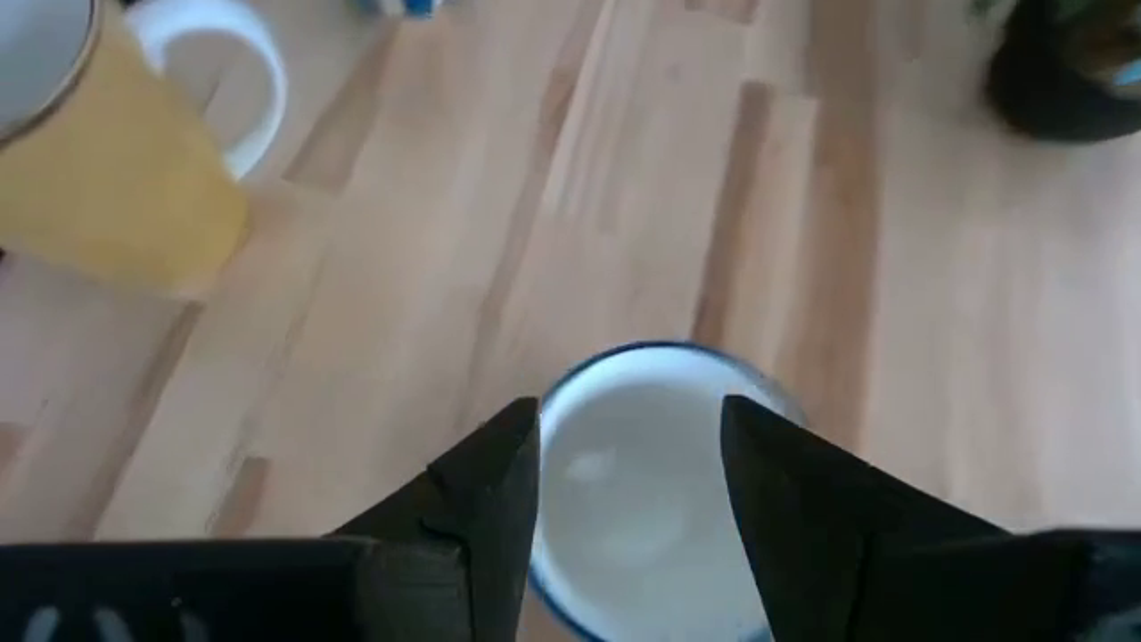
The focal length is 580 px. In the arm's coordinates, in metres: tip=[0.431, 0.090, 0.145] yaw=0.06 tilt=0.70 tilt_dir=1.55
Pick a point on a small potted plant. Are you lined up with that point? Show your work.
Small potted plant: pixel (1063, 81)
Going straight down, the gripper lands at: (582, 480)
Gap right in the picture ≈ 0.233 m
Gap up in the picture ≈ 0.185 m
Picture right, in the arm's axes = (cos(yaw), sin(yaw)) = (cos(0.06), sin(0.06)) = (0.998, 0.060)
Picture up, in the arm's axes = (-sin(yaw), cos(yaw)) = (-0.060, 0.998)
Move = gap right * picture right + gap up * picture up = 0.233 * (0.998, 0.060) + 0.185 * (-0.060, 0.998) = (0.221, 0.199) m
Goal = tip + move = (0.431, 0.090) + (0.221, 0.199) = (0.652, 0.289) m
Distance to move = sqrt(0.221^2 + 0.199^2) = 0.297 m
Lined up (within 0.02 m)? 0.297 >= 0.02, so no
